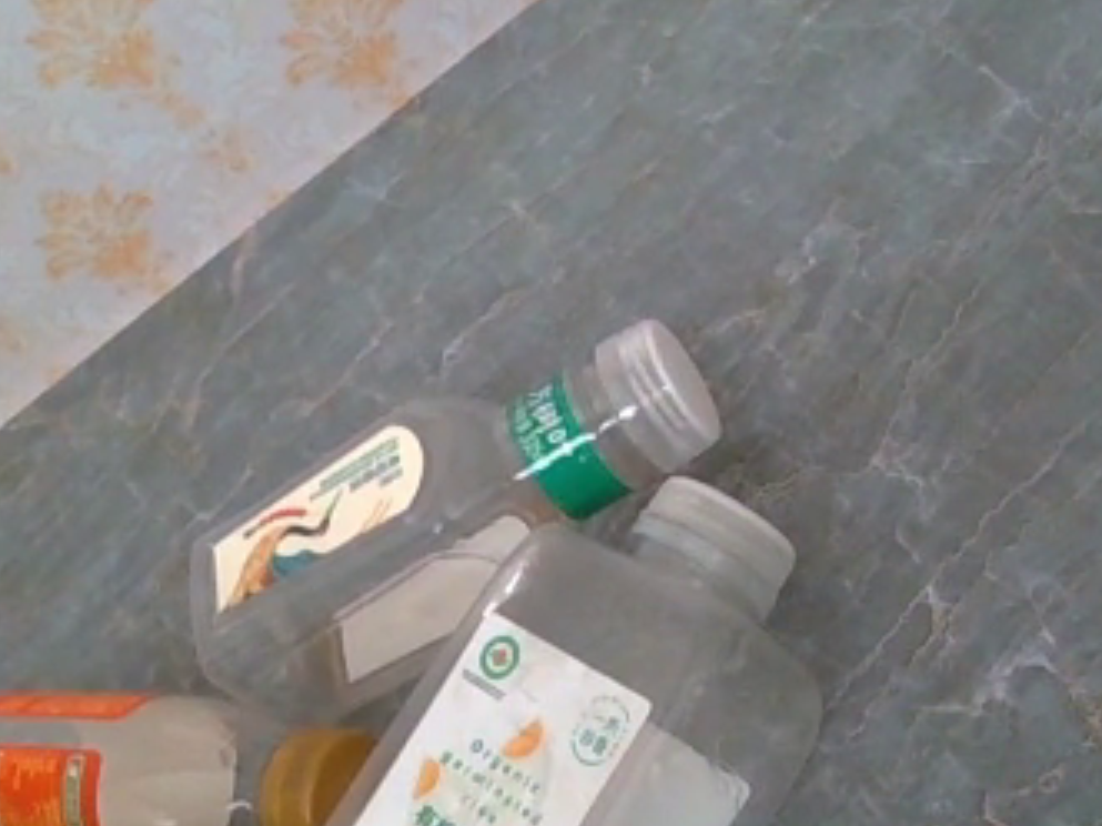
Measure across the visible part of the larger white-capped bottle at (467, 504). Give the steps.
Actual size: about 16.5 cm
Edge pixels: (205, 671), (691, 363)
Apparent size = sqrt((691 - 205)^2 + (671 - 363)^2) = 575 px
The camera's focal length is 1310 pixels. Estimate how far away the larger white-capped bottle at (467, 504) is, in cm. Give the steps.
Distance = focal length * actual size / apparent size = 1310 * 16.5 / 575 = 37.6 cm
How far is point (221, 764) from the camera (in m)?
0.374
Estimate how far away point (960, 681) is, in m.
0.315
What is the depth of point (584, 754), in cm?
29.7
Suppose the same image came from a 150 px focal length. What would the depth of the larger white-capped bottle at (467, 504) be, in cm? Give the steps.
Distance = focal length * actual size / apparent size = 150 * 16.5 / 575 = 4.3 cm
